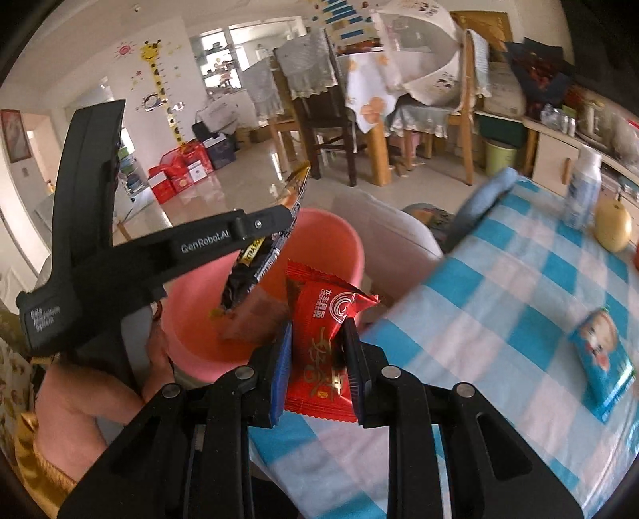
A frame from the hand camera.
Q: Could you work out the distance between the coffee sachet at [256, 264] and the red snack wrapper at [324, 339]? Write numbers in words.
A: Seventy-seven millimetres.
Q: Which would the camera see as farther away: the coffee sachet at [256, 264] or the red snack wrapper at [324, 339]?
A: The coffee sachet.
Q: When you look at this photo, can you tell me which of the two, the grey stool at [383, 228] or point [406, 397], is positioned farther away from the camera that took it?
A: The grey stool at [383, 228].
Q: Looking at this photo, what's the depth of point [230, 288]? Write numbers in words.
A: One hundred fifty millimetres.
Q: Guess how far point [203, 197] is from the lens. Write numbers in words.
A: Two thousand fourteen millimetres.
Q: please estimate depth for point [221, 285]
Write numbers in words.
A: Three hundred three millimetres.
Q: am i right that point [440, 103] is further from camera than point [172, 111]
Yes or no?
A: No.
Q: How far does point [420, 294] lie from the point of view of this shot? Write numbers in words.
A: Two hundred twenty-nine millimetres.
